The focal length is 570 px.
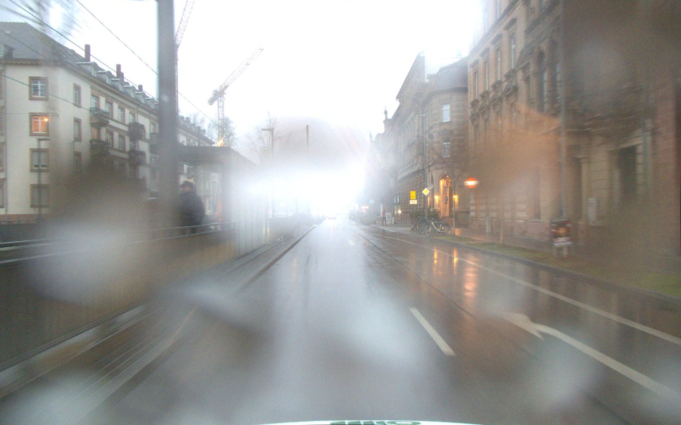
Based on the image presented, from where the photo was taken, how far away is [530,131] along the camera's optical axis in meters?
26.6

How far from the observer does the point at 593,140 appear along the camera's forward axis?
22.7 meters

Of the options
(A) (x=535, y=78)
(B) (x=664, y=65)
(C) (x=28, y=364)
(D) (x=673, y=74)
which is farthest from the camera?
(A) (x=535, y=78)

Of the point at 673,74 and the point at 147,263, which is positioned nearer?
the point at 147,263

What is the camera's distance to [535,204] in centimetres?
3049

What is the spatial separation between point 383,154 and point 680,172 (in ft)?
97.2

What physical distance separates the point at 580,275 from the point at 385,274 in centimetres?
3162

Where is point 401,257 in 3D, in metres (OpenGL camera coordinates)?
(4.47, -3.71, -46.17)

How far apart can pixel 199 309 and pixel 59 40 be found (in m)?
3.88

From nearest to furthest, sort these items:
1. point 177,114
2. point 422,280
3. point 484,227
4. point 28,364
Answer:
1. point 28,364
2. point 177,114
3. point 484,227
4. point 422,280

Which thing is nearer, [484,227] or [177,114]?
[177,114]

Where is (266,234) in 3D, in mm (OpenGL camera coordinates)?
(-2911, -882, -20883)

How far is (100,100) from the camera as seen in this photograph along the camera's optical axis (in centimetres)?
6153

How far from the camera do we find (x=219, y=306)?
889cm

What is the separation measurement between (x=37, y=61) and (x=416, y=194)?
40.5 m

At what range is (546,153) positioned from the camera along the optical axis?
26686 millimetres

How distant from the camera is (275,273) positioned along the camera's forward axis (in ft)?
46.2

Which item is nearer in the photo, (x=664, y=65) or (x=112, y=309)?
(x=112, y=309)

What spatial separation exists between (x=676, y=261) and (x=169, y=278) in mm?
13893

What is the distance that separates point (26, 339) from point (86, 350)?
0.86m

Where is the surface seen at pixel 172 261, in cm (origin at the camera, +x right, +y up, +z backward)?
(-251, -73, -828)

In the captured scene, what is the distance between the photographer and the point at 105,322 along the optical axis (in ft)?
18.9

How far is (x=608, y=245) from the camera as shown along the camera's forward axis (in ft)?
69.9
